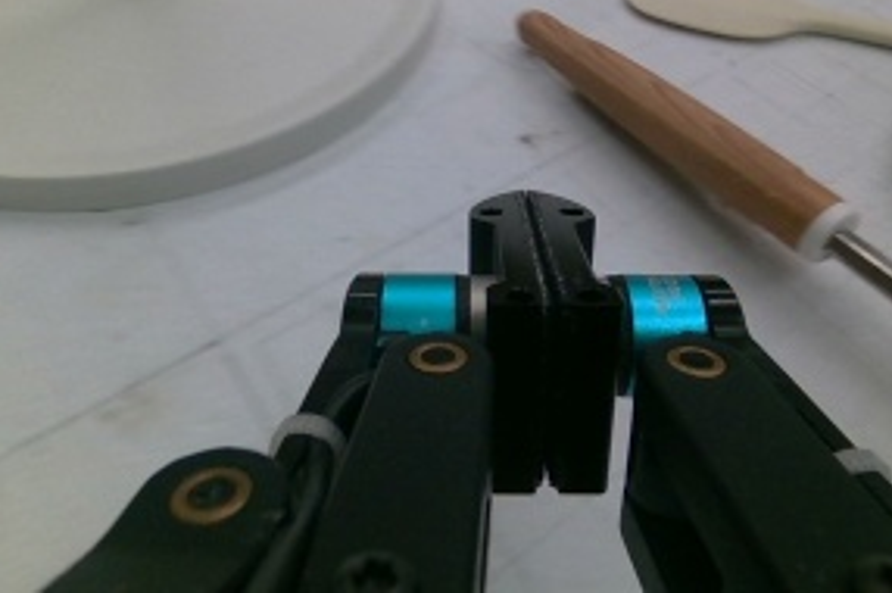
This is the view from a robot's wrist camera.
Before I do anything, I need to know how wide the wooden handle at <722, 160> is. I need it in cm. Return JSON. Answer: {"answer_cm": 1.8}
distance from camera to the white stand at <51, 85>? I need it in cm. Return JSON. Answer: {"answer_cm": 20.0}
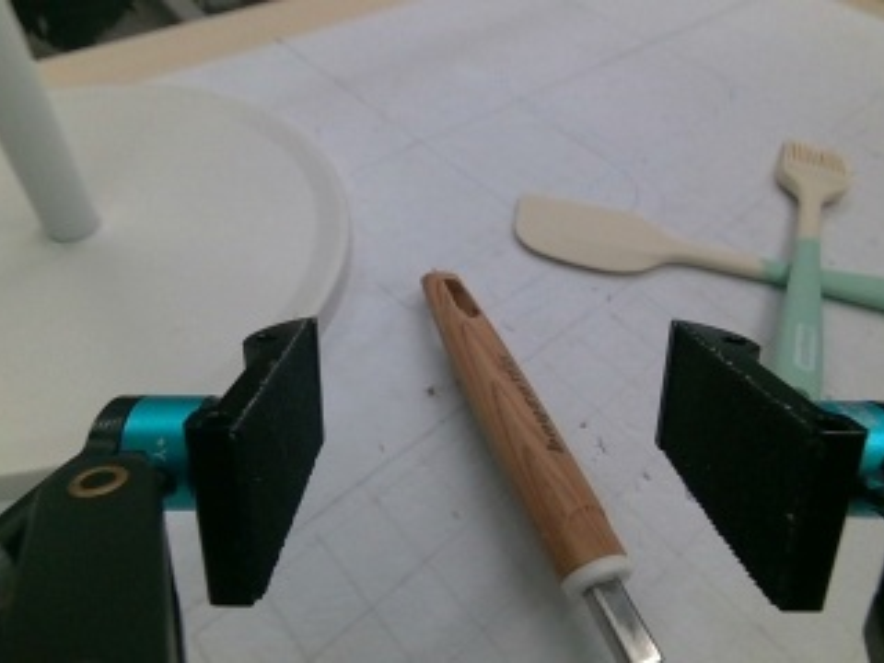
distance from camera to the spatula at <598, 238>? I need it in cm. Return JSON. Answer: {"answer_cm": 25.9}
